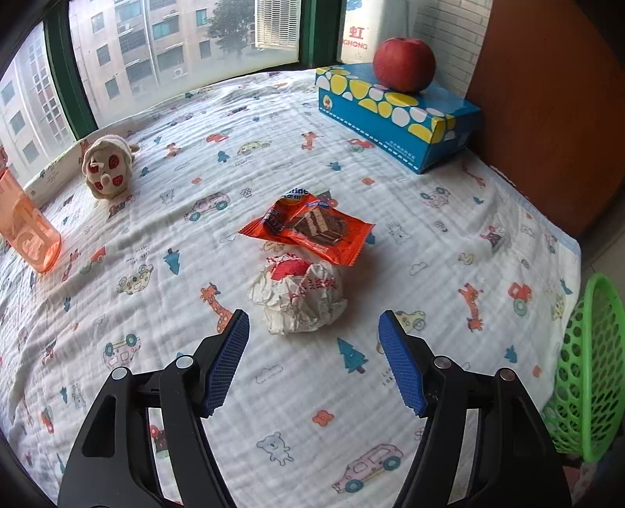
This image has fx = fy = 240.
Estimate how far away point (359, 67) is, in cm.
30.6
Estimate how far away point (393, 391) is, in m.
0.151
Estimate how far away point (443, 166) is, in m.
0.293
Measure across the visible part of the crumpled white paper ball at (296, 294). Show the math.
Actual size ≈ 5.7 cm
Edge pixels: (286, 252), (305, 332)
Size in the image = √((305 − 286)² + (332 − 252)²) = 82 px
